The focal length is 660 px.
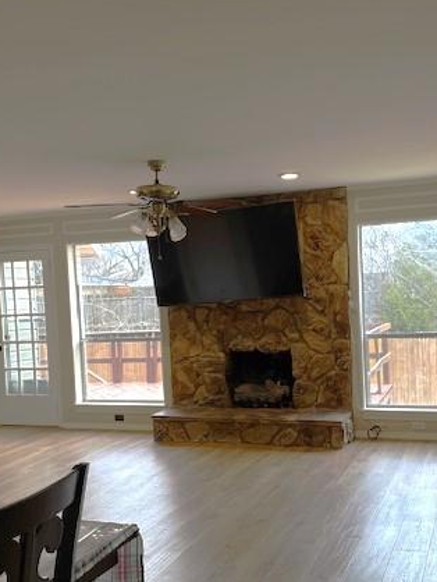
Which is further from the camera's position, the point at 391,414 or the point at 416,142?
the point at 391,414

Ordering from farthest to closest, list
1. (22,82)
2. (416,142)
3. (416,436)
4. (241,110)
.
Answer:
(416,436) > (416,142) > (241,110) > (22,82)

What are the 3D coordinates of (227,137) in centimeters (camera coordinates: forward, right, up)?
(429, 6, 97)

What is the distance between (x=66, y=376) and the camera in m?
7.82

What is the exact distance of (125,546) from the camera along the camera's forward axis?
1.99 m

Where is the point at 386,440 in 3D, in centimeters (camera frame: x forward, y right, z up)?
(629, 163, -145)

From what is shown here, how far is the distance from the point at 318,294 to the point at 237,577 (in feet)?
12.1

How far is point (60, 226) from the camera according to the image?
7772mm

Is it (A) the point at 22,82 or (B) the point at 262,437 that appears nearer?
(A) the point at 22,82

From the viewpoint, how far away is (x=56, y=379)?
25.8 ft

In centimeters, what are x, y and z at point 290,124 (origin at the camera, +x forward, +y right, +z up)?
(400, 43, 98)

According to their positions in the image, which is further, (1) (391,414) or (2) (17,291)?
(2) (17,291)

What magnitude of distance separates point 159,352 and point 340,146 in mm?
3638

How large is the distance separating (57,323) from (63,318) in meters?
0.11

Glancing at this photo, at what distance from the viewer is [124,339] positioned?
25.2 ft

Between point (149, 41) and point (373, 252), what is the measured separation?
172 inches

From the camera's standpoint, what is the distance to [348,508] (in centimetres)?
436

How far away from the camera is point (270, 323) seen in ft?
22.5

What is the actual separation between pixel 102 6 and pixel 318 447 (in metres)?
4.66

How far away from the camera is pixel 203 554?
12.2 ft

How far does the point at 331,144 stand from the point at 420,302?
2460mm

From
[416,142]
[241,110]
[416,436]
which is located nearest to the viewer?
[241,110]

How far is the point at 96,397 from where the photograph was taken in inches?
307
